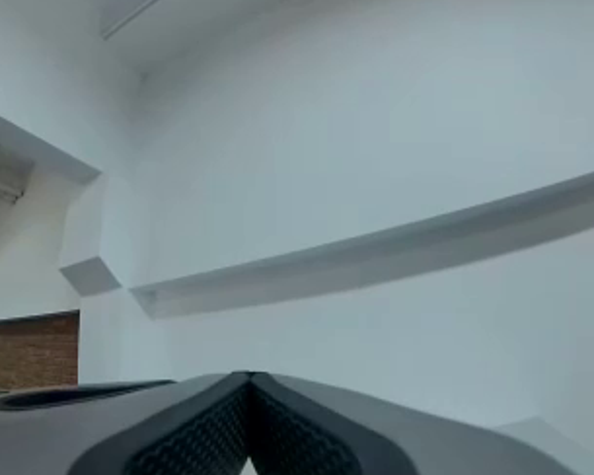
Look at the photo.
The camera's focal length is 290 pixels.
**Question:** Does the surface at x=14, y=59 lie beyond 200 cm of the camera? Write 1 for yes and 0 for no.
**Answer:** 0

